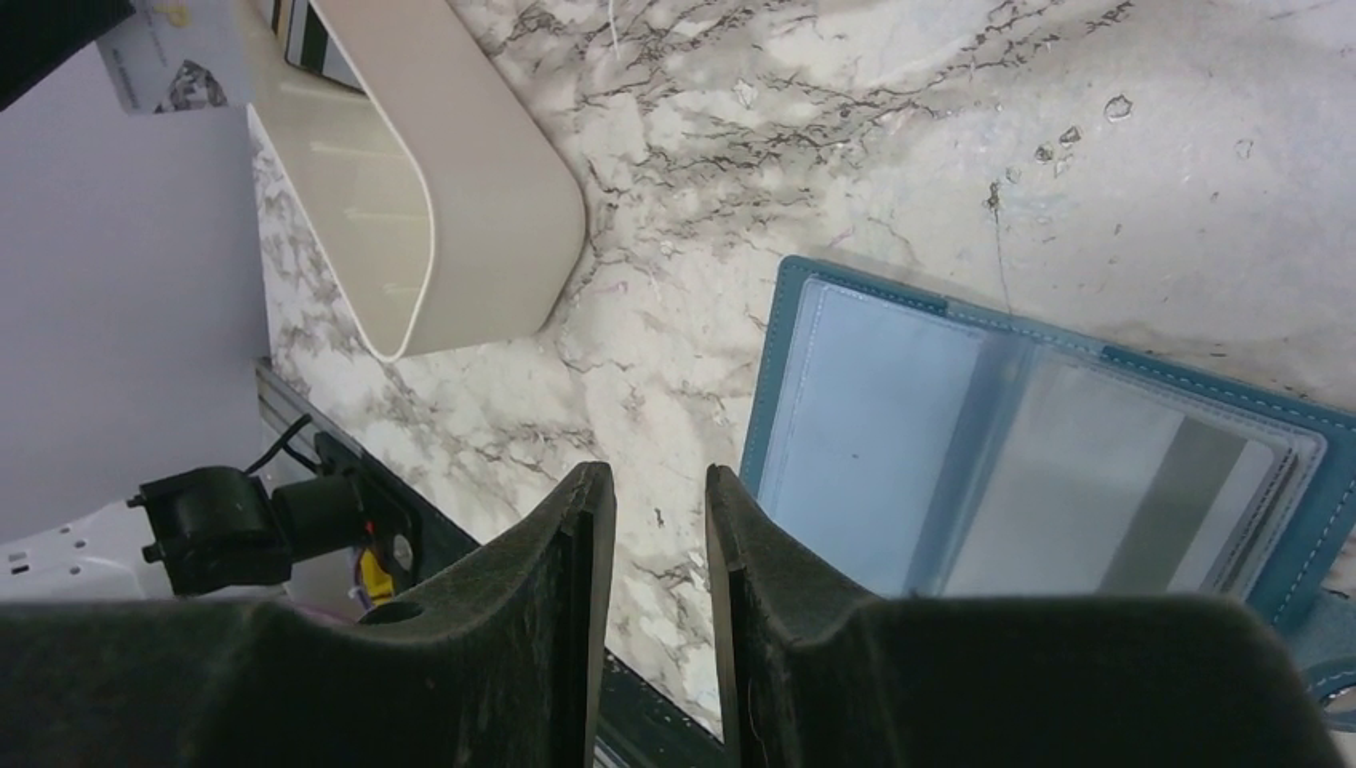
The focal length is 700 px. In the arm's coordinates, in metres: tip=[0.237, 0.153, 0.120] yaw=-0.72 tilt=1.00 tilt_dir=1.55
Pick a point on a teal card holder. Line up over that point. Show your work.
Teal card holder: pixel (1040, 464)
Where the gripper would land: (878, 411)
Gap right in the picture ≈ 0.045 m
Gap up in the picture ≈ -0.009 m
Picture right, in the arm's axes = (cos(yaw), sin(yaw)) = (cos(-0.72), sin(-0.72)) = (0.752, -0.659)
Picture up, in the arm's axes = (-sin(yaw), cos(yaw)) = (0.659, 0.752)
Move = gap right · picture right + gap up · picture up = 0.045 · (0.752, -0.659) + (-0.009) · (0.659, 0.752) = (0.028, -0.036) m
New position = tip + move = (0.237, 0.153) + (0.028, -0.036) = (0.265, 0.117) m
Length of the move = √(0.028² + (-0.036)²) = 0.046 m
Lined up before moving (within 0.02 m)? 0.046 ≥ 0.02, so no
